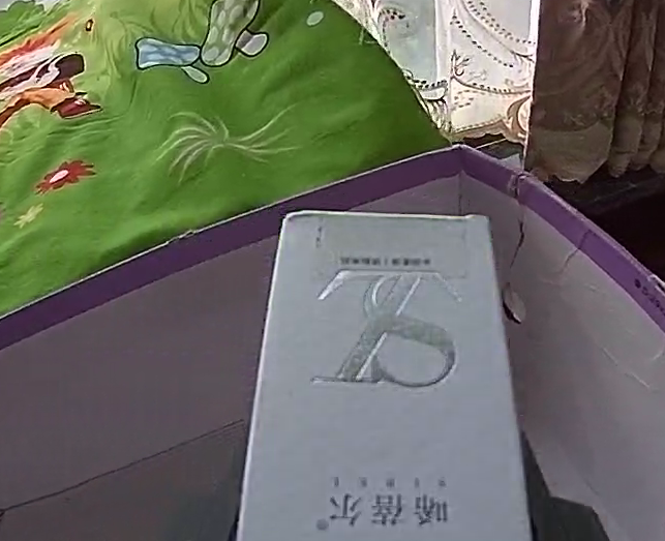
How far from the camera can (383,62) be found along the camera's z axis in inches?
12.42

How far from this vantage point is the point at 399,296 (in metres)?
0.111

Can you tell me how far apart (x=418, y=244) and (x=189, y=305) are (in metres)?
0.163

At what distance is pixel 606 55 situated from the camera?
87.5cm

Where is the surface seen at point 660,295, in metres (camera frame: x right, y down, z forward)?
(0.106, 0.008, 0.188)

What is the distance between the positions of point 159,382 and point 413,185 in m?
0.143

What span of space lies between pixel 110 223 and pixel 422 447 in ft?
0.735

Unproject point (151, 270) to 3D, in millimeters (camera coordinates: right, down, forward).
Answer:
(-72, 0, 247)

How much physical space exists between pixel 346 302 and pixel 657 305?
0.431ft

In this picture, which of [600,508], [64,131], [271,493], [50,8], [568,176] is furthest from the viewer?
[568,176]

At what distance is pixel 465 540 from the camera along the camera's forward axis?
80 mm

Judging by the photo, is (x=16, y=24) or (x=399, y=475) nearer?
(x=399, y=475)

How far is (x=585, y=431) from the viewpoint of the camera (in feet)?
0.842

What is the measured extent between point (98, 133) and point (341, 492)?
324 millimetres

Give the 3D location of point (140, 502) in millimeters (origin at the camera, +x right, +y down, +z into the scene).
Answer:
(-96, 113, 290)

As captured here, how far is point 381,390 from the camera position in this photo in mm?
99

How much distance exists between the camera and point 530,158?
1002 millimetres

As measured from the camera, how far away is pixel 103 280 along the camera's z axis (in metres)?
0.241

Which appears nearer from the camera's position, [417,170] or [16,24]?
[417,170]

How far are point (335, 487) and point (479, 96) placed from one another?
3.252 ft

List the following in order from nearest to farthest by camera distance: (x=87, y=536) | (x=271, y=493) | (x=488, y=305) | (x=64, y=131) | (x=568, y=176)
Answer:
1. (x=271, y=493)
2. (x=488, y=305)
3. (x=87, y=536)
4. (x=64, y=131)
5. (x=568, y=176)

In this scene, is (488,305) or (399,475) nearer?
(399,475)

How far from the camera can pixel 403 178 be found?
264mm
